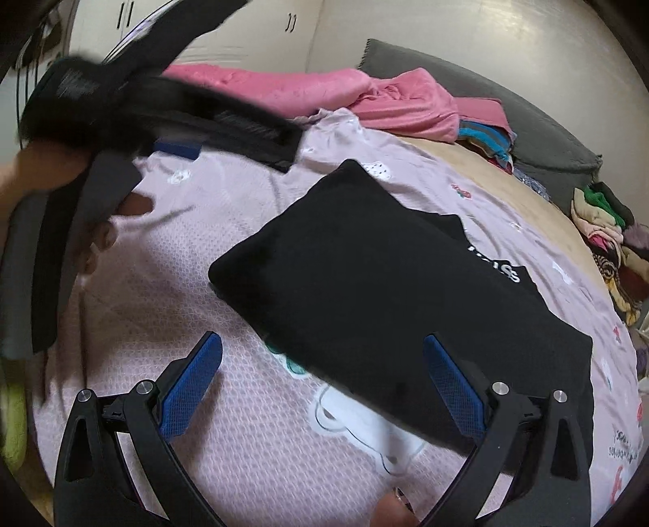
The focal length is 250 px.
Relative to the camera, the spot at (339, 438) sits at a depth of 11.1 cm.
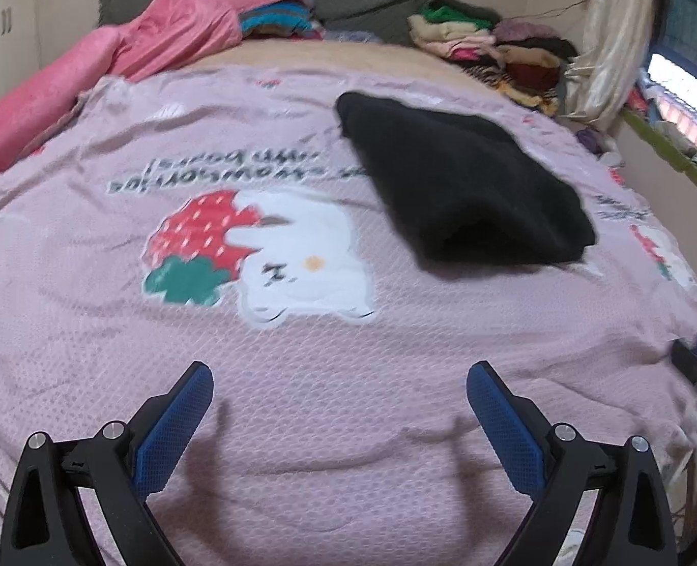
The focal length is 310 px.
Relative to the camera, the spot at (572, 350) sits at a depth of 15.9 cm.
